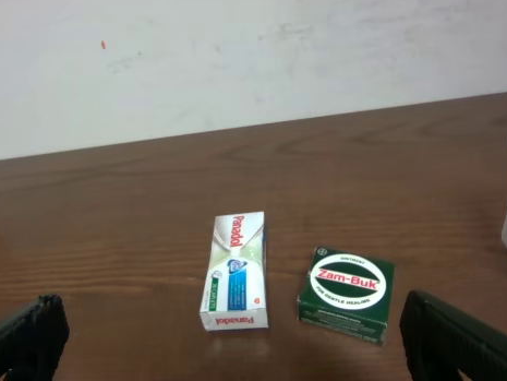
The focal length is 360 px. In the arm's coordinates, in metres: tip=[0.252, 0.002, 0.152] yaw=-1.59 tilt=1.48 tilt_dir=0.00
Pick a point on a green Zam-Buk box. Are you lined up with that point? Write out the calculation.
Green Zam-Buk box: at (345, 297)
Where the gripper would land if lowered straight down: below the image
Gap right in the image ~ 0.072 m
Gap up in the image ~ 0.115 m
Image right, in the arm's axes = (cos(yaw), sin(yaw)) = (cos(-1.59), sin(-1.59)) = (-0.019, -1.000)
Image up, in the arm's axes = (-sin(yaw), cos(yaw)) = (1.000, -0.019)
Move = gap right * image right + gap up * image up = 0.072 * (-0.019, -1.000) + 0.115 * (1.000, -0.019) = (0.114, -0.074) m
Target = tip + move = (0.252, 0.002) + (0.114, -0.074) = (0.366, -0.072) m
Distance to move = sqrt(0.114**2 + (-0.074)**2) = 0.136 m
Lined up (within 0.02 m)? 0.136 >= 0.02, so no
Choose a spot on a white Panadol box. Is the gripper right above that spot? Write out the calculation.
White Panadol box: at (233, 305)
Where the gripper would land if lowered straight down: below the image
Gap right in the image ~ -0.010 m
Gap up in the image ~ 0.118 m
Image right, in the arm's axes = (cos(yaw), sin(yaw)) = (cos(-1.59), sin(-1.59)) = (-0.019, -1.000)
Image up, in the arm's axes = (-sin(yaw), cos(yaw)) = (1.000, -0.019)
Move = gap right * image right + gap up * image up = -0.010 * (-0.019, -1.000) + 0.118 * (1.000, -0.019) = (0.118, 0.008) m
Target = tip + move = (0.252, 0.002) + (0.118, 0.008) = (0.370, 0.010) m
Distance to move = sqrt(0.118**2 + 0.008**2) = 0.118 m
Lined up (within 0.02 m)? 0.118 >= 0.02, so no
